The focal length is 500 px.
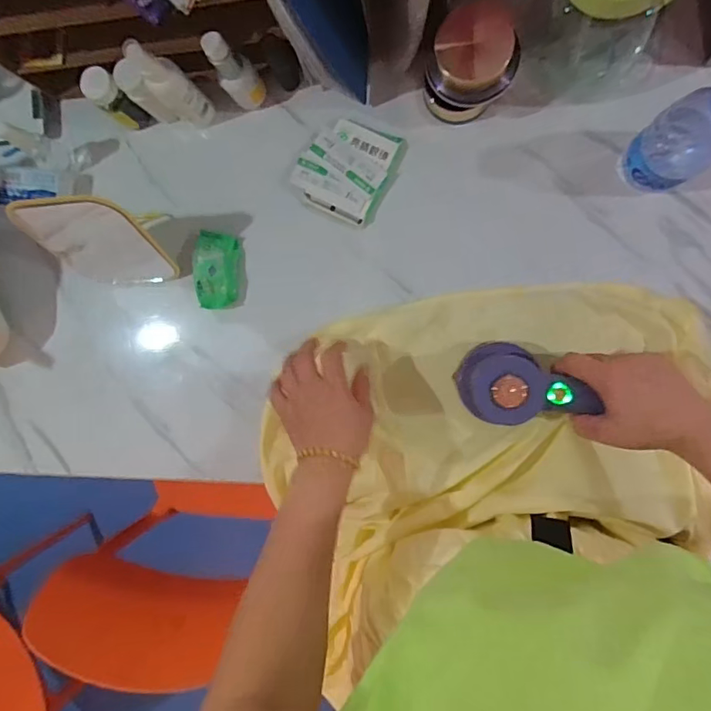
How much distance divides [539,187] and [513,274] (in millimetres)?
94

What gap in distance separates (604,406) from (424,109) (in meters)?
0.361

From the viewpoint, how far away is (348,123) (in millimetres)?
555

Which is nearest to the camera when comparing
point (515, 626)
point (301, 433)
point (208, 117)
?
point (515, 626)

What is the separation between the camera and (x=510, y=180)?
1.754 ft

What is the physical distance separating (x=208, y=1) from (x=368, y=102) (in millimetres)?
185

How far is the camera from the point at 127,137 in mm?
607

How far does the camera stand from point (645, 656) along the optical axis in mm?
218

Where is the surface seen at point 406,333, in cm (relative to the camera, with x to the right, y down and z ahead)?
(5.7, -2.5, 56.0)

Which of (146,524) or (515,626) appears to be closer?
(515,626)

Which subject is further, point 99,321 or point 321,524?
point 99,321

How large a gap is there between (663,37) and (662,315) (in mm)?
280

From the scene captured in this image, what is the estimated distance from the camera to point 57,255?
62.5 cm

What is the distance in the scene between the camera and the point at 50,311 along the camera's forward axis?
638 millimetres

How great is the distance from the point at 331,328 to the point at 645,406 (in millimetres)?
307

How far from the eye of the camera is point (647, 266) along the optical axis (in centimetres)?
52.7

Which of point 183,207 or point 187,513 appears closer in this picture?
point 183,207

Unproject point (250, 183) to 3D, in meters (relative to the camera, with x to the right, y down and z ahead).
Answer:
(-0.123, -0.200, 0.582)

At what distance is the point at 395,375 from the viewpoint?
1.830 feet

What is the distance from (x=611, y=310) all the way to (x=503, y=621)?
1.276 feet

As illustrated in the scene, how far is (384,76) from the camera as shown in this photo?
54.8 cm

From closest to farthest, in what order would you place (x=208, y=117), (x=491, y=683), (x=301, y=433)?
1. (x=491, y=683)
2. (x=301, y=433)
3. (x=208, y=117)

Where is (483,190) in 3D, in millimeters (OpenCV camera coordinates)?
(138, -179, 538)
